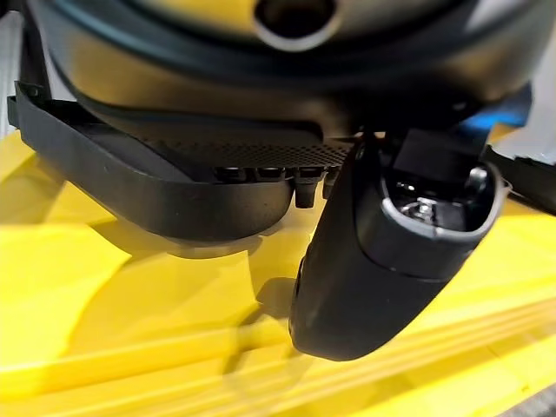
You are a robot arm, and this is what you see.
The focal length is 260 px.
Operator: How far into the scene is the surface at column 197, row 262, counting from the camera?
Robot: 126 mm.
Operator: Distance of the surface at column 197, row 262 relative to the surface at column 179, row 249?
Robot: 14 mm.
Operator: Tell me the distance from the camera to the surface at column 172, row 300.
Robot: 108 mm.
